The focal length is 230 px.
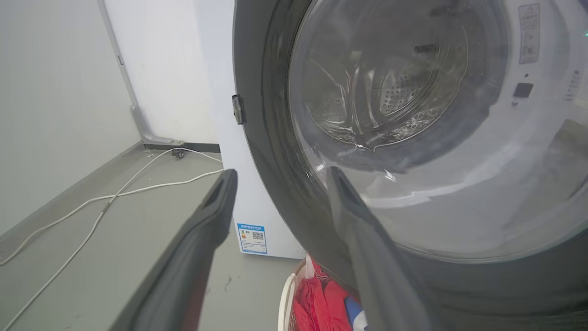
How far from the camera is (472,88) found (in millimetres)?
355

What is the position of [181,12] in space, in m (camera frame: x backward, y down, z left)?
(-0.842, -0.563, 0.421)

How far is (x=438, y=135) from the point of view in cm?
40.5

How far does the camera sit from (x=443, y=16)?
1.018ft

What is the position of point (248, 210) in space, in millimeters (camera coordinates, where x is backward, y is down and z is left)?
(-525, 119, 99)

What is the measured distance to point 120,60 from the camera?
0.97 metres

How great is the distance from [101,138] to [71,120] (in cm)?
14.1

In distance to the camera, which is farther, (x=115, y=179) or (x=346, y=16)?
(x=115, y=179)

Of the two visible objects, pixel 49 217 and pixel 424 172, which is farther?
pixel 49 217

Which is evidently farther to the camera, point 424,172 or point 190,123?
point 190,123

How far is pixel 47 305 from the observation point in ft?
1.73

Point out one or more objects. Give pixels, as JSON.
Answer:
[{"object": "white cable", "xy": [116, 194]}]

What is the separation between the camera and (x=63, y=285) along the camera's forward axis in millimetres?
575

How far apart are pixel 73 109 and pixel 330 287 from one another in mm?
1054

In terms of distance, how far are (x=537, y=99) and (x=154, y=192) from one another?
1135 millimetres

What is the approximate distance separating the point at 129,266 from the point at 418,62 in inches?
33.69

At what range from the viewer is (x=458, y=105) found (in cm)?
37.7

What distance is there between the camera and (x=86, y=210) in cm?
82.3
